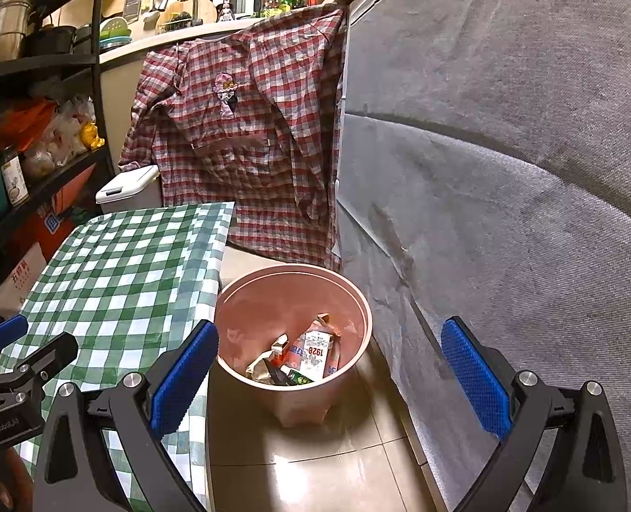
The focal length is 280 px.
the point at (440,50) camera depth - 18 cm
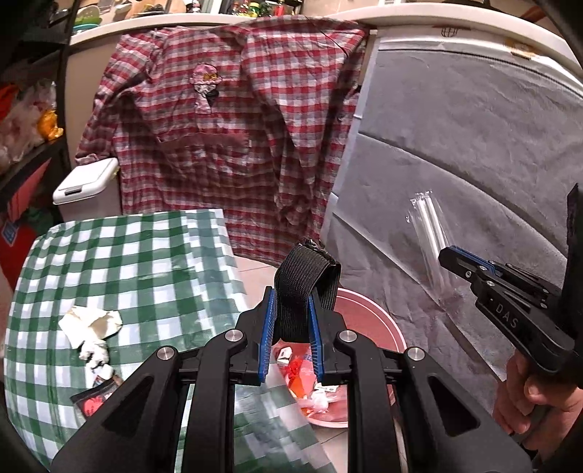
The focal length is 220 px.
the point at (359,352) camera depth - 7 cm
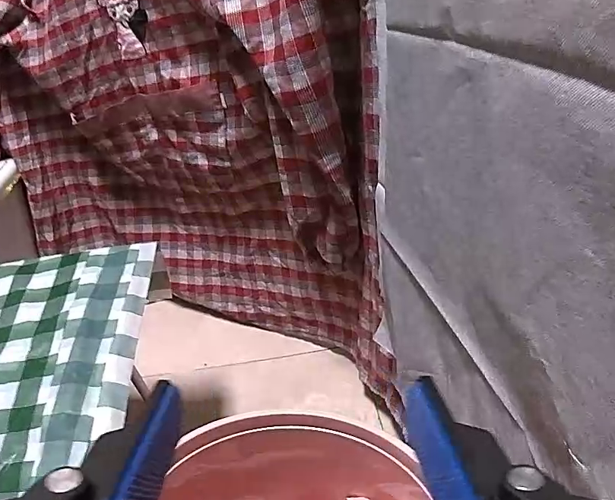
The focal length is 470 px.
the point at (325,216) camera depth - 56 cm
